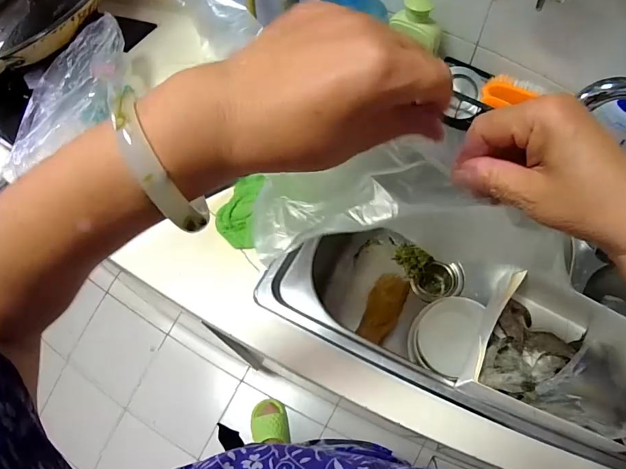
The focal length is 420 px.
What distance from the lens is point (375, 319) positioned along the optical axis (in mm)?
712

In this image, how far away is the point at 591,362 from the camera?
42.9 centimetres

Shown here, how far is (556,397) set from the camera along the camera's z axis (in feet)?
1.344

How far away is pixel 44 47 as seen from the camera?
2.064 ft

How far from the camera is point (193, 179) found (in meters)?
0.180

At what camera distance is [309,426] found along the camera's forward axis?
1.169m

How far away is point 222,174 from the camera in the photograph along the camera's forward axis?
0.601 ft

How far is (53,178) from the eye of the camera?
162 mm
